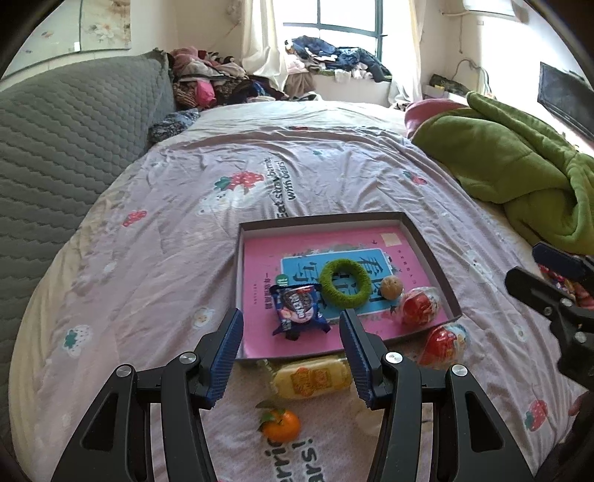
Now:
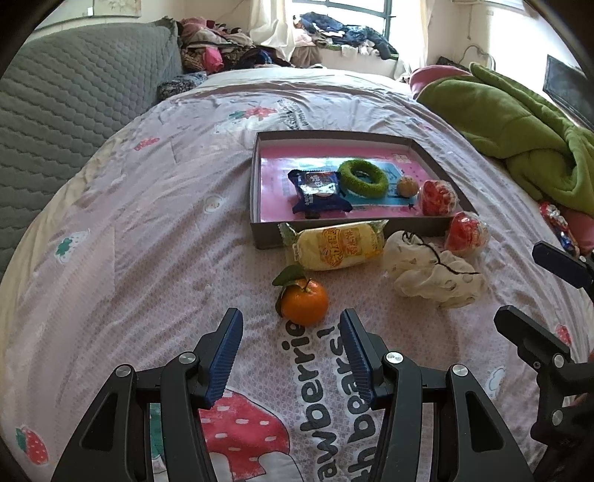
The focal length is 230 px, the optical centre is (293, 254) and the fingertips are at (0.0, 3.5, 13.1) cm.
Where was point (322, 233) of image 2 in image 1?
[295, 373]
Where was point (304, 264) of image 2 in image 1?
[281, 396]
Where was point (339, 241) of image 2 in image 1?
[311, 379]
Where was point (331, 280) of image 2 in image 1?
[305, 404]
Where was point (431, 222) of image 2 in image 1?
[409, 336]
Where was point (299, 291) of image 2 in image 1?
[275, 425]
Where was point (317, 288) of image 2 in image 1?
[291, 418]
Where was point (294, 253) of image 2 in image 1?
[272, 389]
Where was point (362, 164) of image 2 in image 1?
[345, 264]
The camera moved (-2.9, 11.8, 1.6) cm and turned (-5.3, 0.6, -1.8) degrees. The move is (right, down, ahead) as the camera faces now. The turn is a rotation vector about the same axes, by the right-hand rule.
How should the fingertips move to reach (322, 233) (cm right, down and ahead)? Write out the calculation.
In image 1: (295, 373)
Lens distortion: too large to triangulate
Depth ≈ 20.2 cm
Right of the camera = (x - centre x) × depth / focal length = (322 - 293) × 20.2 / 230 = 2.5 cm
Down from the camera = (y - centre y) × depth / focal length = (233 - 254) × 20.2 / 230 = -1.8 cm
Offset = (right, down, depth) - fingertips = (2.5, -1.8, 20.2) - (0.0, 3.5, 13.1) = (2.5, -5.3, 7.1) cm
Is that point where the fingertips would close? no
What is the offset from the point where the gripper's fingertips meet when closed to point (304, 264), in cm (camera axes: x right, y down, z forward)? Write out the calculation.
In image 1: (281, 396)
Lens distortion: too large to triangulate
Depth ≈ 20.2 cm
Right of the camera = (x - centre x) × depth / focal length = (304 - 293) × 20.2 / 230 = 1.0 cm
Down from the camera = (y - centre y) × depth / focal length = (264 - 254) × 20.2 / 230 = 0.9 cm
Offset = (right, down, depth) - fingertips = (1.0, 0.9, 20.2) - (0.0, 3.5, 13.1) = (1.0, -2.6, 7.1) cm
Is that point where the fingertips would close? no
